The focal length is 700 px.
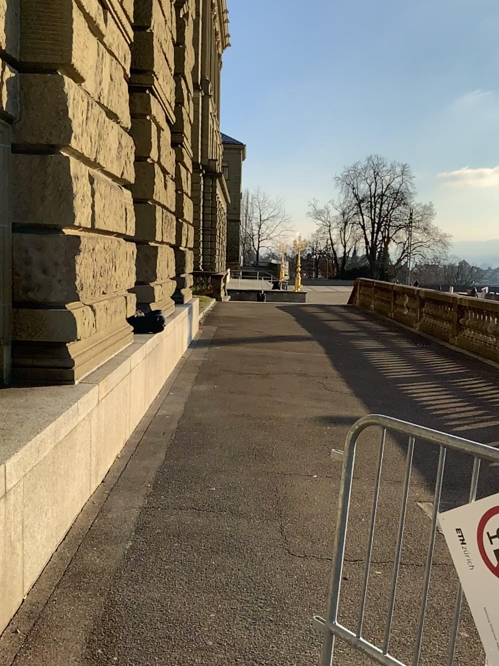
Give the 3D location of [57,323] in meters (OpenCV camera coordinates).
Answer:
(-1.28, -0.06, 4.67)

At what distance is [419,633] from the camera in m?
3.11

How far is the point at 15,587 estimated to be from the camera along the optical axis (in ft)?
9.68

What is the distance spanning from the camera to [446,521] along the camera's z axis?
214 cm

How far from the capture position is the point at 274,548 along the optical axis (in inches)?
152

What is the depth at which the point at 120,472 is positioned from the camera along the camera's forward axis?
4944 millimetres

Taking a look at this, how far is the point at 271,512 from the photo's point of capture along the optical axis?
4357 mm

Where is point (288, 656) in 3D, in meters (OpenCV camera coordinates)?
(0.16, 1.32, 2.87)

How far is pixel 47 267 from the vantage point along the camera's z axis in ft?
15.1

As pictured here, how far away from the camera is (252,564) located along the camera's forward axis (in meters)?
3.66

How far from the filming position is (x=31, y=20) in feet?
14.4

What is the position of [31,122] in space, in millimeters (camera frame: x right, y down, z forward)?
(-1410, -1357, 4501)

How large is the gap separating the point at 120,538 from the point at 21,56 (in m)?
2.99

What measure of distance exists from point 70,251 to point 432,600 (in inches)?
120
